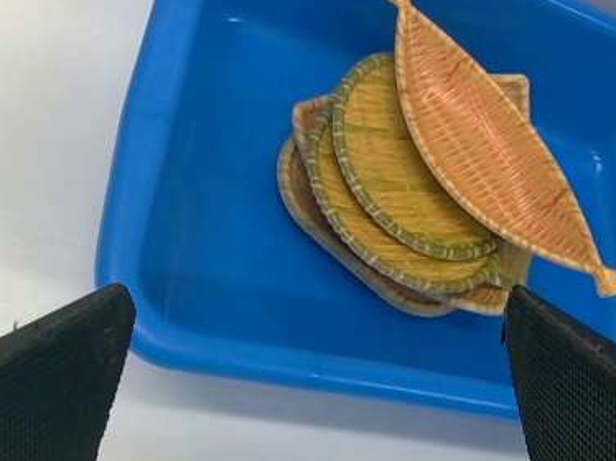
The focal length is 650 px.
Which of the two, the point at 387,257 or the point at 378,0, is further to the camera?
the point at 378,0

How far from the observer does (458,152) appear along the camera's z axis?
52.2 centimetres

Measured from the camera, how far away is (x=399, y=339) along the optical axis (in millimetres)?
520

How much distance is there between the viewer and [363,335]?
0.510 metres

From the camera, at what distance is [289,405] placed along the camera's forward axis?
0.472 m

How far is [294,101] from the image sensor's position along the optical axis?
57.0 cm

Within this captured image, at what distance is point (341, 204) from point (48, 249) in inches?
8.04

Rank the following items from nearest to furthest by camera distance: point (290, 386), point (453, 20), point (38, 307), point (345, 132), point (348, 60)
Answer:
1. point (290, 386)
2. point (38, 307)
3. point (345, 132)
4. point (453, 20)
5. point (348, 60)

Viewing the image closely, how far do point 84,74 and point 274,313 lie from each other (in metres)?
0.237

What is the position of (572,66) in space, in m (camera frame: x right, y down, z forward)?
(0.252, -0.156, 0.600)

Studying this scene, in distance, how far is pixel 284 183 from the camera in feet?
1.675

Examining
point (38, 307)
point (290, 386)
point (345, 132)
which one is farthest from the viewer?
point (345, 132)

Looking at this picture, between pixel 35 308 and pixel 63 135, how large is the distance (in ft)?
0.433

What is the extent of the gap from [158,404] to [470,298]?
0.788 feet

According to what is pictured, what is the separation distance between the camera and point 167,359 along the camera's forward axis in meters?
0.313

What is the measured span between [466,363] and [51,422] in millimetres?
467

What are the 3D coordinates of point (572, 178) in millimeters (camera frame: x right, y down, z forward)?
(280, -55, 669)

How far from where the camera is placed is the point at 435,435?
506 millimetres

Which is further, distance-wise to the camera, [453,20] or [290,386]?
[453,20]

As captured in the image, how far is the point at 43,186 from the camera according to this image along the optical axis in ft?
1.529

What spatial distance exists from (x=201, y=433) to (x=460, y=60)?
13.86 inches

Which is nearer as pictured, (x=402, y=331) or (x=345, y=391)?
(x=345, y=391)

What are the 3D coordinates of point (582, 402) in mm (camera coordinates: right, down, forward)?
(42, 27, 98)
